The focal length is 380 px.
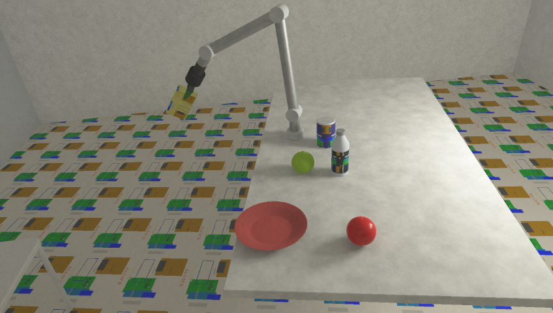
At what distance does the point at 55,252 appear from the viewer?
2320 mm

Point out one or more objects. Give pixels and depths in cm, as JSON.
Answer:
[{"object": "plate", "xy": [270, 225], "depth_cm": 115.7}, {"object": "can", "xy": [325, 132], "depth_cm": 148.8}, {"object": "bottle", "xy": [340, 154], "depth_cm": 130.8}, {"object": "box", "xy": [180, 104], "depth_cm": 171.7}]

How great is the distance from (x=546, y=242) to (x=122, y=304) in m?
2.298

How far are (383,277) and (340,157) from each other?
46.1cm

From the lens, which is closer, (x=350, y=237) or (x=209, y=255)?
(x=350, y=237)

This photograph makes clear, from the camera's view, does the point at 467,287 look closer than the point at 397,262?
Yes

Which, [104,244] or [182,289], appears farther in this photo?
[104,244]

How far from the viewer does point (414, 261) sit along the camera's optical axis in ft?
3.300

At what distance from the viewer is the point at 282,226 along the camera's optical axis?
1.151 meters

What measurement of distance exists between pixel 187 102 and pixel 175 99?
5.2 cm

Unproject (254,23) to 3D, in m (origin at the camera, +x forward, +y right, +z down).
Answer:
(1.398, -0.082, -0.486)

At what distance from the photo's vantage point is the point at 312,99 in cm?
195.8

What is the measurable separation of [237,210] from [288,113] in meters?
1.172

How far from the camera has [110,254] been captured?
7.461 feet

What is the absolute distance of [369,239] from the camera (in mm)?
1030

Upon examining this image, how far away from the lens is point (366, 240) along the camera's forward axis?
1.029 m

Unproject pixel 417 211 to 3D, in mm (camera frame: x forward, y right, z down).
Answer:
(1173, 429, 168)

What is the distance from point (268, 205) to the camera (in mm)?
1218
